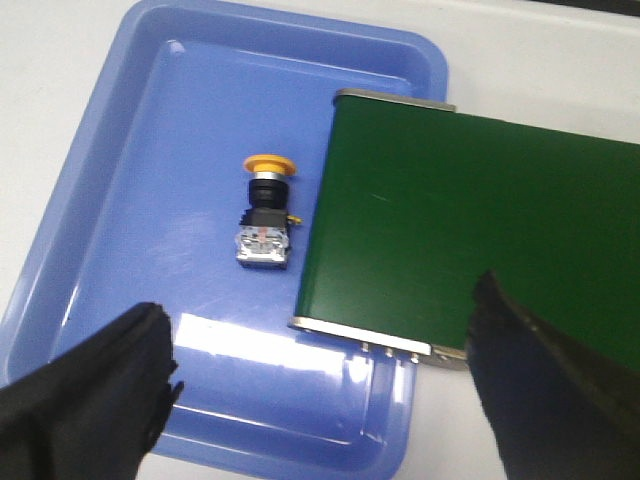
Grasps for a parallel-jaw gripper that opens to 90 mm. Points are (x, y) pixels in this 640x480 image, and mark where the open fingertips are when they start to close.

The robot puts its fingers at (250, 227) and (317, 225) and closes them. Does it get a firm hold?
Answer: No

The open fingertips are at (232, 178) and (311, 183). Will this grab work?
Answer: Yes

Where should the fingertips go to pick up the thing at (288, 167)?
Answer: [[250, 276], [304, 170]]

